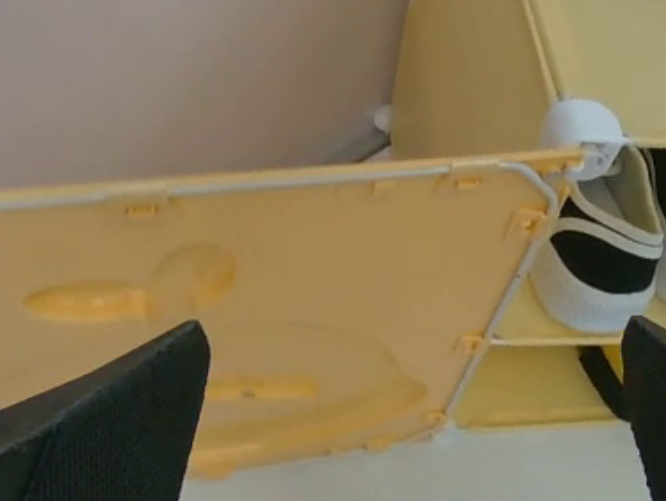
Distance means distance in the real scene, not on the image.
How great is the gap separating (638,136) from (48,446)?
0.851ft

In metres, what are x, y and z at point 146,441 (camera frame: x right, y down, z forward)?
(-0.031, 0.032, 0.121)

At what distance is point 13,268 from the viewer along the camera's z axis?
28.4 centimetres

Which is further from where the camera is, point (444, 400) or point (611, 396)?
point (611, 396)

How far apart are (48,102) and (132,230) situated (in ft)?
0.74

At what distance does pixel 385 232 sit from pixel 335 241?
22mm

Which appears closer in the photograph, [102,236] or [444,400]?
[102,236]

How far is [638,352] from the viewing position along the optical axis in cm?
13.2

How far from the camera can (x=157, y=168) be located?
0.57 meters

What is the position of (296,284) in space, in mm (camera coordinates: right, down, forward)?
(-16, 16, 327)

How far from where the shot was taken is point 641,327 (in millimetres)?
133

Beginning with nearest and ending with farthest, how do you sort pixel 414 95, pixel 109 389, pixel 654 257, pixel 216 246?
pixel 109 389 → pixel 216 246 → pixel 654 257 → pixel 414 95

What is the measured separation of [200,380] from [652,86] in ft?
0.81

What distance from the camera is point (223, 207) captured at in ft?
0.89

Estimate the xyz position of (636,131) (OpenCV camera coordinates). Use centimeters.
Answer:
(12.8, -5.0, 28.1)

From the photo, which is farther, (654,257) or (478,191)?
(654,257)

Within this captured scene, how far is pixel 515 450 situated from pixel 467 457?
0.04 meters

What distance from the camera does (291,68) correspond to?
58.7 cm

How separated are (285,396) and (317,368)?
0.151 feet

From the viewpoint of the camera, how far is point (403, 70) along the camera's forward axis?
65.4cm

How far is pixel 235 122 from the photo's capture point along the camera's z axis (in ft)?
1.93

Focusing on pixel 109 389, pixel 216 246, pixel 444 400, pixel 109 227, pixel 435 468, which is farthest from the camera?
pixel 435 468

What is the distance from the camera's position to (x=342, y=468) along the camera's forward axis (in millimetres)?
555
